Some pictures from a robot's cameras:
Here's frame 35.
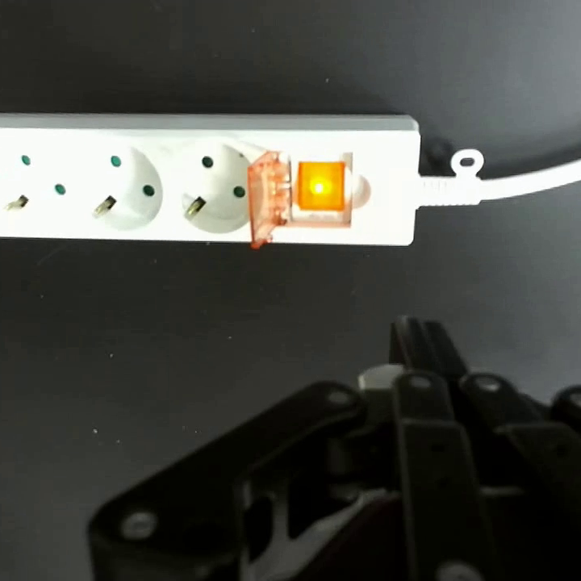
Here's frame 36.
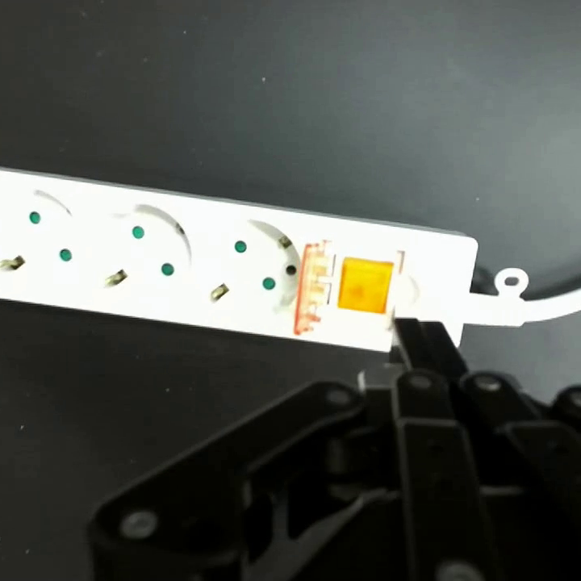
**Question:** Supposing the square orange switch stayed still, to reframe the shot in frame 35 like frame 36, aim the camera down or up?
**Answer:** up

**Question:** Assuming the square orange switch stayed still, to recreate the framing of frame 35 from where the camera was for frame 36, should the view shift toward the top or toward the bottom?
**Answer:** toward the bottom

